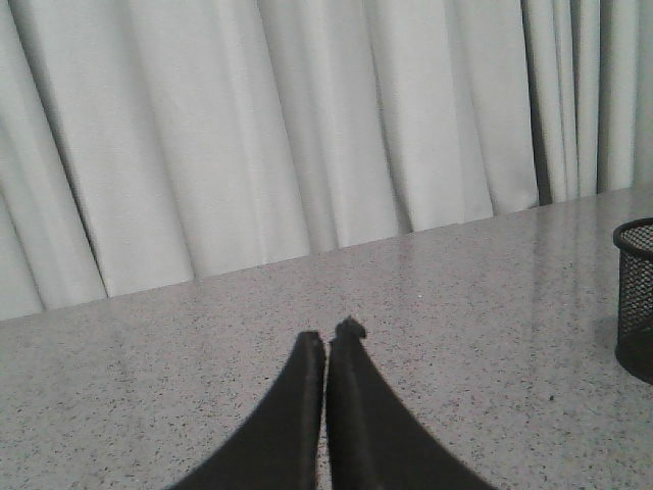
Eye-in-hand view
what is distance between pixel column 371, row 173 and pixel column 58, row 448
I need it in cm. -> My estimate is 47.1 cm.
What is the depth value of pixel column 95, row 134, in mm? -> I'd estimate 566 mm.
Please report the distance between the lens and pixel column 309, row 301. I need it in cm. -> The depth is 54.5 cm.
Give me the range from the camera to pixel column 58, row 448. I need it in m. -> Roughly 0.365 m from the viewpoint.
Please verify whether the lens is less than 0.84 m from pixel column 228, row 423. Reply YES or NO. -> YES.
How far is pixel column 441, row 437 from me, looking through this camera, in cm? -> Pixel column 441, row 437 sits about 32.7 cm away.
